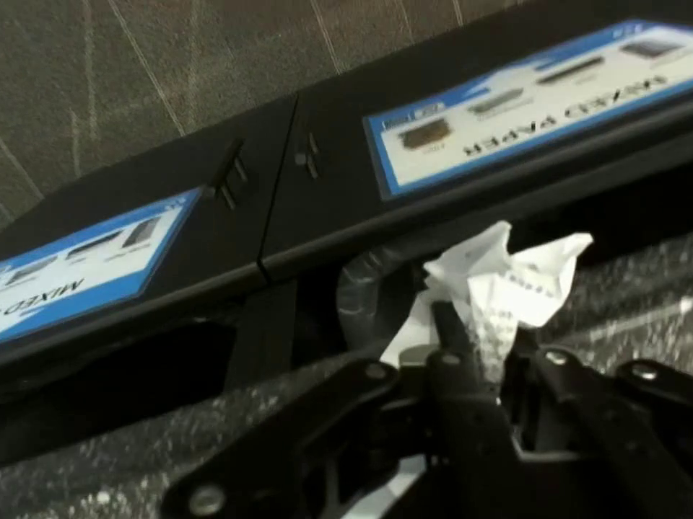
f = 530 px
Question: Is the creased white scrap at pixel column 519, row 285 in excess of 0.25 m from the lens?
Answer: nope

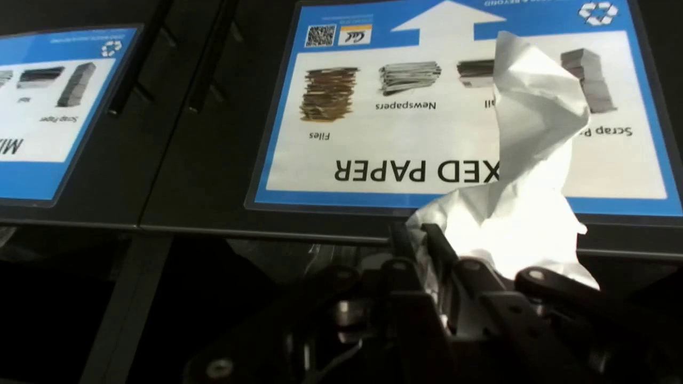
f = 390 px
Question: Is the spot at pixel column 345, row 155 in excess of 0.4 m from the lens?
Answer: nope

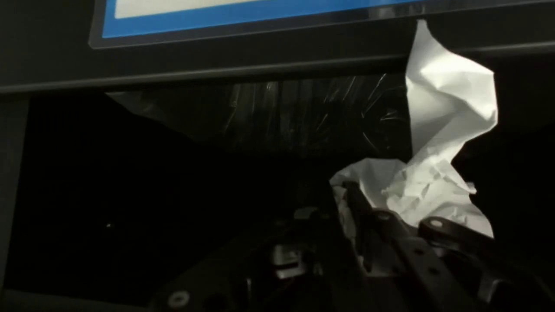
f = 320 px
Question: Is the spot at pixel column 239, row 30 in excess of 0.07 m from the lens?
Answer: yep

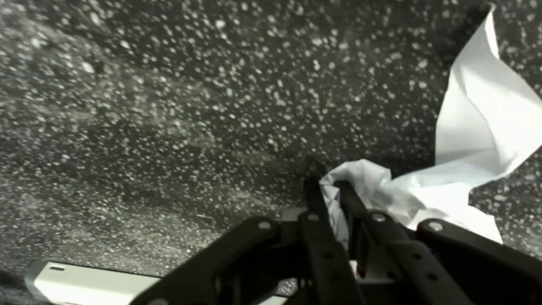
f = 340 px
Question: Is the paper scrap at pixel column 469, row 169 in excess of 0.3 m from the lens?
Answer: nope

